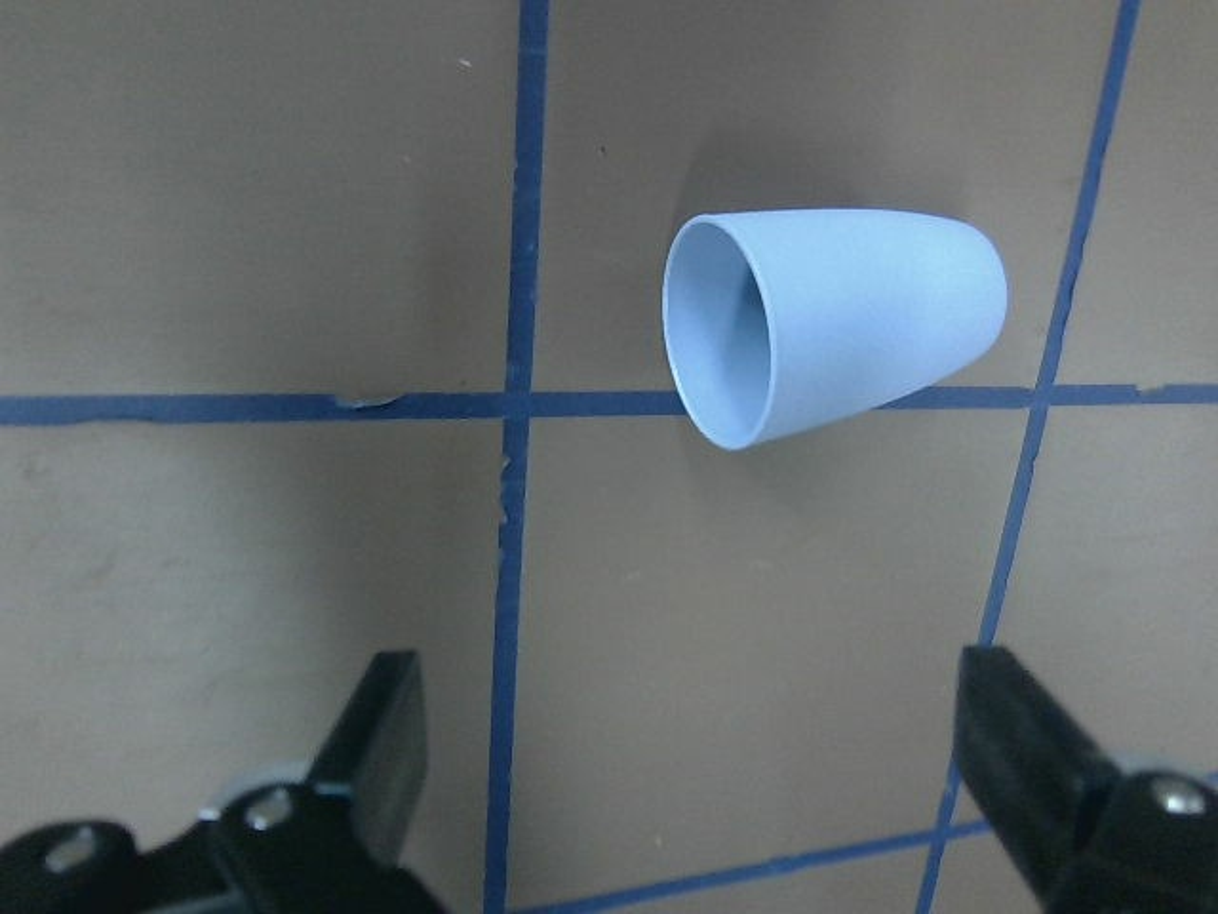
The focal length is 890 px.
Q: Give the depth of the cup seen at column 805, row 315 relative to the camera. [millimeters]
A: 271 mm
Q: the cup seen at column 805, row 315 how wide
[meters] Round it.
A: 0.07 m
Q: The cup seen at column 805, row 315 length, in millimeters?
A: 119 mm
